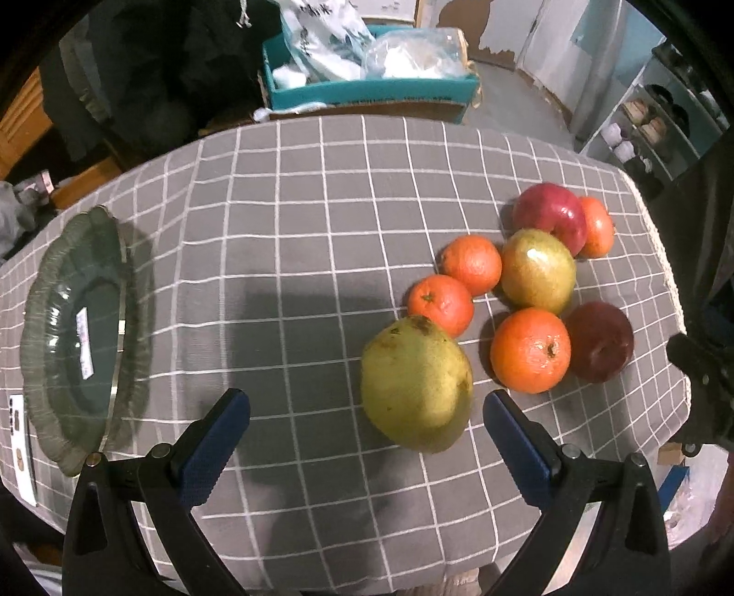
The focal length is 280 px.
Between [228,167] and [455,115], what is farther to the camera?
[455,115]

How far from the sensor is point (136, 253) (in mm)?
197

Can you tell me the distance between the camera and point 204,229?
0.187m

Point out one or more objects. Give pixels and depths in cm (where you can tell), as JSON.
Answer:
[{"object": "teal box", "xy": [367, 87], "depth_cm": 31.9}, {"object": "green glass plate", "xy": [83, 329]}, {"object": "yellow-green pear", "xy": [415, 382], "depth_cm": 12.8}, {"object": "bright red apple", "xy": [547, 215], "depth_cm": 18.4}, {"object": "dark red apple", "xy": [600, 341], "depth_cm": 16.2}, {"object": "grey checked tablecloth", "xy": [297, 220], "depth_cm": 21.0}]

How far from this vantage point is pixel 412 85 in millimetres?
330

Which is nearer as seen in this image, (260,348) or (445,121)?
(260,348)

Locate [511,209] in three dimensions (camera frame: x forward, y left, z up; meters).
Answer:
(0.245, -0.148, 0.102)

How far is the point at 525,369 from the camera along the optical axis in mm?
159

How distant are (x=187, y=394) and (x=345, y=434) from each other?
10.8 cm

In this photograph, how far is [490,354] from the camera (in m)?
0.185

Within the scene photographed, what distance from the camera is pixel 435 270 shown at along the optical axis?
0.719 feet

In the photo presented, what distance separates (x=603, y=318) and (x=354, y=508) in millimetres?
232

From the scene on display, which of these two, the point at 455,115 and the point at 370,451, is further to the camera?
the point at 455,115

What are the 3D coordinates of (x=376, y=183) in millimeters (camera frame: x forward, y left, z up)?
(232, -10, 112)

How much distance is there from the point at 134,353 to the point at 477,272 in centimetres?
27.1

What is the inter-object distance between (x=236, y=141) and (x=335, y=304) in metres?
0.189

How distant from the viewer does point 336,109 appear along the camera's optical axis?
34.6 centimetres

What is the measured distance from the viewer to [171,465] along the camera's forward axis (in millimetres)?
57
